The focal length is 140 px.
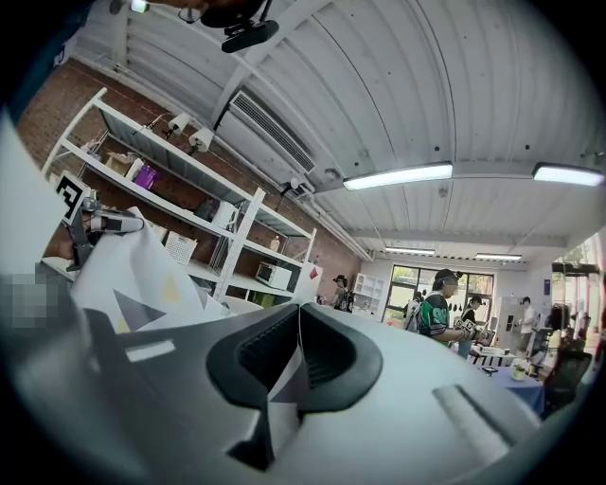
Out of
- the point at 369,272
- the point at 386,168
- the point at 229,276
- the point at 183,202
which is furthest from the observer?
the point at 369,272

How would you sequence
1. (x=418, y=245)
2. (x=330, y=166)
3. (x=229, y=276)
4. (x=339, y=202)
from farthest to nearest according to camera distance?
1. (x=418, y=245)
2. (x=339, y=202)
3. (x=330, y=166)
4. (x=229, y=276)

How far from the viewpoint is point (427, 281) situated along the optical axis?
3623 mm

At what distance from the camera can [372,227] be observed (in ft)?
11.306

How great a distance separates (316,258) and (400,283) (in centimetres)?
372.9

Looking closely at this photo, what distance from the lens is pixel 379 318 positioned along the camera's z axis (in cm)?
380.0

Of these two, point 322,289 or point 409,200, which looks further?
point 322,289

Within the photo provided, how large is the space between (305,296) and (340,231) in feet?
5.978

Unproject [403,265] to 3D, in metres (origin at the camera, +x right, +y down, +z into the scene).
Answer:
(3.481, 0.948, 4.253)

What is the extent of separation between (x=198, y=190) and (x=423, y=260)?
5.966m

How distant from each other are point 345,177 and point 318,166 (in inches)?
18.38

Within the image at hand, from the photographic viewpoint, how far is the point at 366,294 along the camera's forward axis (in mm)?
4353

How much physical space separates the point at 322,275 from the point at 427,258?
12.042 feet

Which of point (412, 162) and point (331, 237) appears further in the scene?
point (331, 237)

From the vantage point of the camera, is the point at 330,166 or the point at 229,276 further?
the point at 330,166

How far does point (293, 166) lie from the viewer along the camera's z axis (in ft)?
6.074

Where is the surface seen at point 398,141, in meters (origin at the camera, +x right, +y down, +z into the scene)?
(1.061, -1.068, 1.227)

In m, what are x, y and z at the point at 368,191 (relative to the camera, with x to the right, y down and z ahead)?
(1.134, -0.788, 2.244)

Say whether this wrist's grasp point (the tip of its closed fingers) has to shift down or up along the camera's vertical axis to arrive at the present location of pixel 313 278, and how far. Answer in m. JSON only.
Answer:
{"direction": "down", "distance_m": 0.593}

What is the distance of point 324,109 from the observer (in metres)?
1.191

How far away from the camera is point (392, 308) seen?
402.4cm

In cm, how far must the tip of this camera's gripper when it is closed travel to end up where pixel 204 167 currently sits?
140.9

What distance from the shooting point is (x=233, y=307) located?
1171mm

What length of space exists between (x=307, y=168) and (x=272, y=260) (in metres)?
1.527

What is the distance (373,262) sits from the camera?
485.2cm

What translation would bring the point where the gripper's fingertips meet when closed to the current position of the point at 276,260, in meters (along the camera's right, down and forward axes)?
(-0.437, 0.335, 2.273)

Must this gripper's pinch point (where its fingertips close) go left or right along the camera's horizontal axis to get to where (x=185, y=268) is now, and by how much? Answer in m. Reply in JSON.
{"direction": "left", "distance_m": 0.949}
